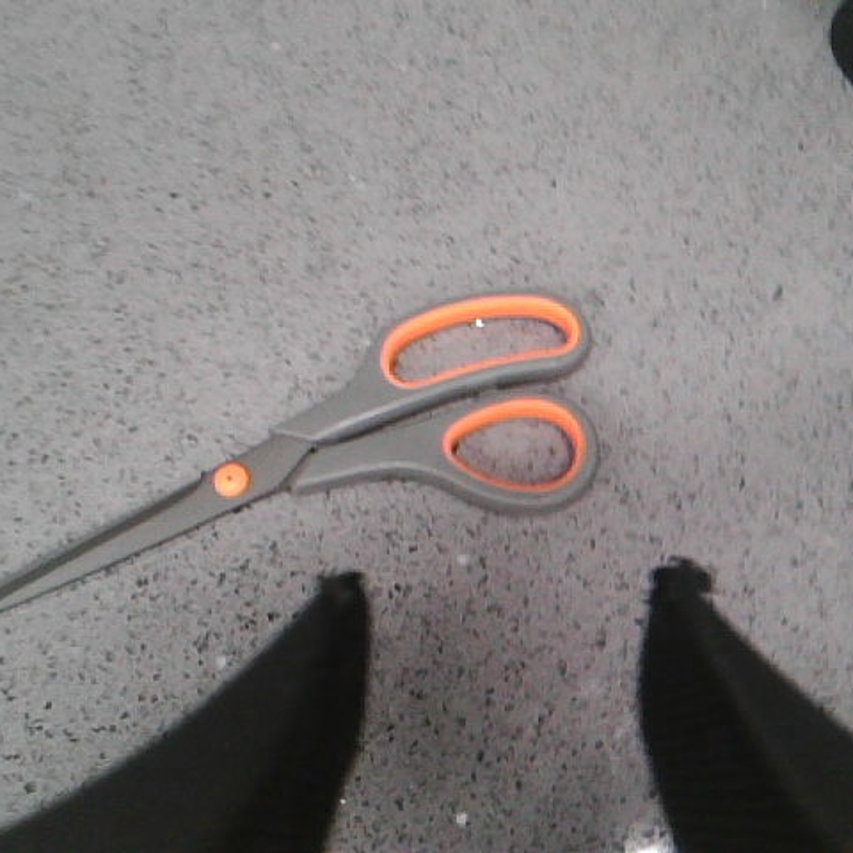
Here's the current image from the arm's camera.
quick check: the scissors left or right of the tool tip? Left.
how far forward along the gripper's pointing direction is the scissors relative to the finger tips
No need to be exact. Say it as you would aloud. Fifteen centimetres.
